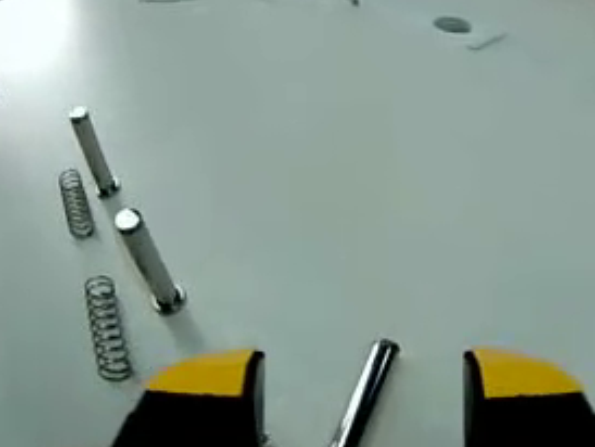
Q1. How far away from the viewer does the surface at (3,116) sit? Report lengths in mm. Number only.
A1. 354

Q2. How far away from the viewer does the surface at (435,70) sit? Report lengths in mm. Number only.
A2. 346

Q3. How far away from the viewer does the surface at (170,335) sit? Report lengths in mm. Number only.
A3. 205

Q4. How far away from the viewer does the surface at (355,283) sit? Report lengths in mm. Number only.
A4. 217

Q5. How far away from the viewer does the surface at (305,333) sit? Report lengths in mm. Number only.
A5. 201

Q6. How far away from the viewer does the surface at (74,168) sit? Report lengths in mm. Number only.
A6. 293

